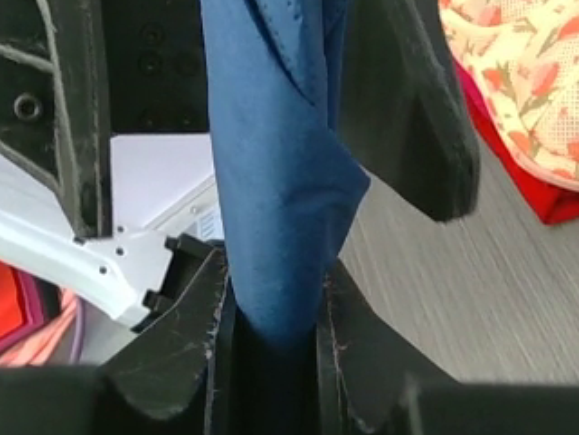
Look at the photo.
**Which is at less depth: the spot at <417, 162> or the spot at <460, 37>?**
The spot at <417, 162>.

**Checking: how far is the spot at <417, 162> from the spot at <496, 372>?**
37.1 cm.

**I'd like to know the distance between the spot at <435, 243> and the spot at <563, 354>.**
15.2 cm.

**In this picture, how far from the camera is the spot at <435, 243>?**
57.6 cm.

